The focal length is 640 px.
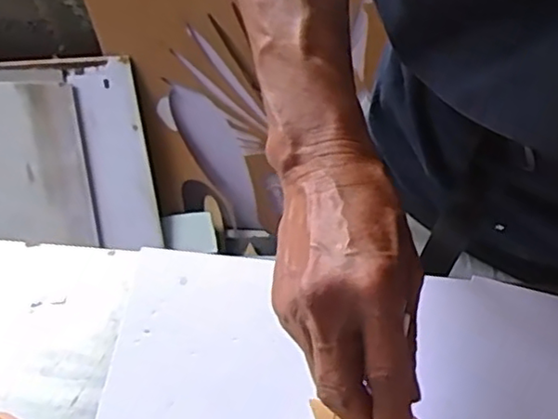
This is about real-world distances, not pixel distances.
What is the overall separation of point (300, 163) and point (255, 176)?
0.978m

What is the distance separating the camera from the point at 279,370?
413 mm

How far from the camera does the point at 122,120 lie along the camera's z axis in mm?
1244

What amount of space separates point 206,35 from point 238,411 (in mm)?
876

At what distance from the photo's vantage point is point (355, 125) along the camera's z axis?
32.9cm

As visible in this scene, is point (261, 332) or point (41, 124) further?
point (41, 124)

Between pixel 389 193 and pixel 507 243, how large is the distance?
13.2 centimetres

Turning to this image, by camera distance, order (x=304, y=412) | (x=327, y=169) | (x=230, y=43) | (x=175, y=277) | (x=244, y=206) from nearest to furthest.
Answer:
(x=327, y=169)
(x=304, y=412)
(x=175, y=277)
(x=230, y=43)
(x=244, y=206)

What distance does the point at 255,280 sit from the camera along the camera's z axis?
442 millimetres

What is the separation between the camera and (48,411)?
0.425 meters

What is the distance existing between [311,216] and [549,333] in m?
0.206

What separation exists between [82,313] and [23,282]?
5.4 cm

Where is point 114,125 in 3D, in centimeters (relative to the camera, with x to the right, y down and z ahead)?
(-29.5, -14.9, 124.6)

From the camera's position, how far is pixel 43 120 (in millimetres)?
1248

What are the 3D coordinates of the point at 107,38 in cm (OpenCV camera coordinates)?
(-29.2, -29.4, 120.3)

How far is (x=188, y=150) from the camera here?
50.66 inches

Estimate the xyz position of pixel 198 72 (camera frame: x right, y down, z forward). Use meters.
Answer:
(-0.138, -0.243, 1.204)

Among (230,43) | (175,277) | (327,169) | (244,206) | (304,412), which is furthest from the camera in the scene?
(244,206)

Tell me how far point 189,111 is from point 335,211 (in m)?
0.990

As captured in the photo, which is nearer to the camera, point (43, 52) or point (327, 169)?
point (327, 169)

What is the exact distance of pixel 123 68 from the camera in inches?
47.89

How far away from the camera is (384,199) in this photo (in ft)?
1.019

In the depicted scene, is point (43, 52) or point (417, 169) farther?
point (43, 52)
